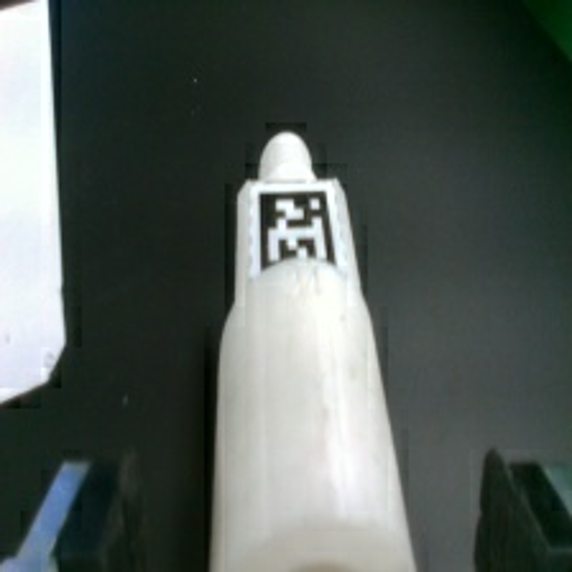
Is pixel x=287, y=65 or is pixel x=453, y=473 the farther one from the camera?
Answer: pixel x=287, y=65
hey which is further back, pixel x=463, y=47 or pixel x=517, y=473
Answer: pixel x=463, y=47
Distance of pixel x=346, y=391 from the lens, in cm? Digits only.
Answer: 8.1
